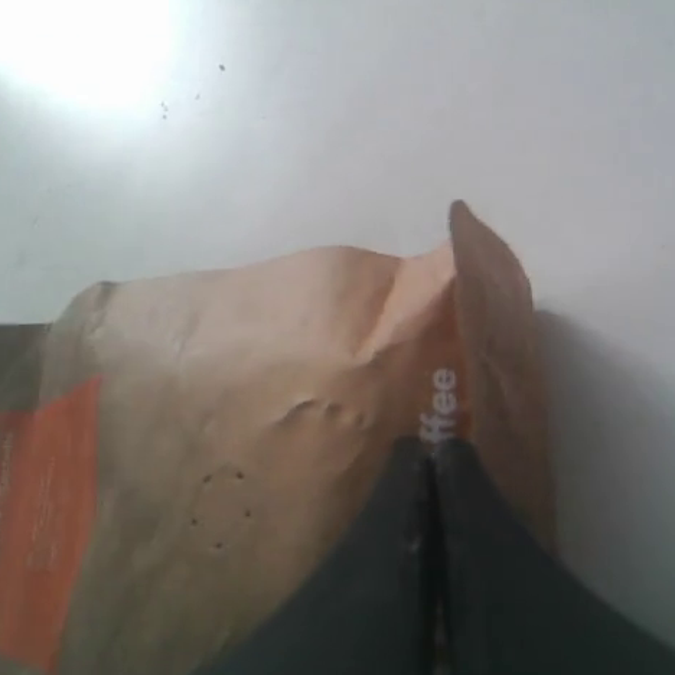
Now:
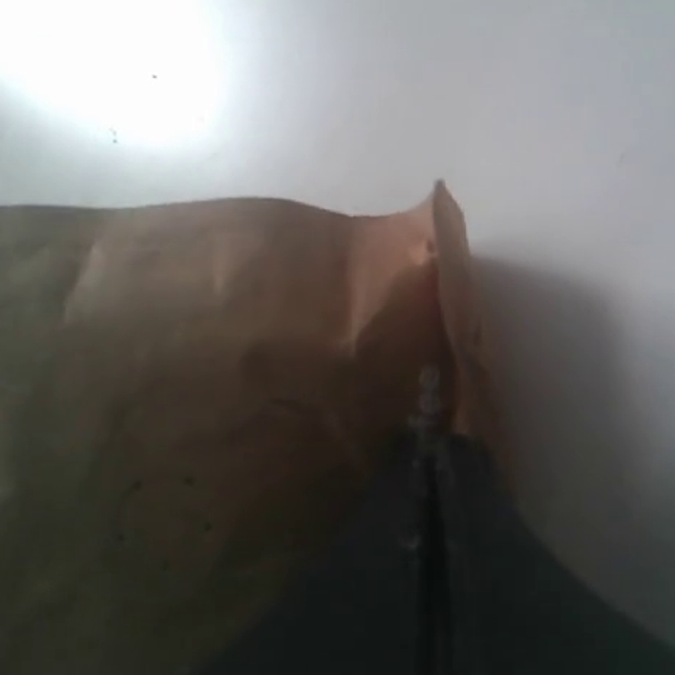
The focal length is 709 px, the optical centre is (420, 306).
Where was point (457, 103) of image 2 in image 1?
[536, 240]
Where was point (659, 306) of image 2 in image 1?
out of view
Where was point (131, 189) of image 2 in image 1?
[217, 242]
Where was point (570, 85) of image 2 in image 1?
[630, 250]
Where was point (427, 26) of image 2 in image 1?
[518, 177]
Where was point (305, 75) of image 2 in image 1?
[403, 187]
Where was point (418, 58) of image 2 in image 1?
[507, 199]
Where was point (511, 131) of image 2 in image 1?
[578, 273]
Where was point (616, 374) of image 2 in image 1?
[643, 474]
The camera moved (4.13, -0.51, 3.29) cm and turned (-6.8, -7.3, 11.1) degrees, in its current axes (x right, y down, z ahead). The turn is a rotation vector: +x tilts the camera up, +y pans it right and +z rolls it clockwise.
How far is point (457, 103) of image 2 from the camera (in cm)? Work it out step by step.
Same point in image 1: (536, 240)
Lens distortion: small
With the camera's turn undone = (536, 240) rotated by (6.8, 7.3, -11.1) degrees = (610, 120)
Disparity in x = 610 − 457 = 153 px
Pixels from centre = 610 − 420 = 190 px
Depth = (focal length × move right − pixels from centre × move ahead) ÷ disparity = (709 × 4.13 − 190 × 3.29) ÷ 153 = (2928.17 − 625.1) ÷ 153 = 2303.07 ÷ 153 = 15.1 cm
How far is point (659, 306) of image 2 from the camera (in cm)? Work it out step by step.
Same point in image 1: out of view, so can't triangulate
Depth by eye ≈ 12.3 cm
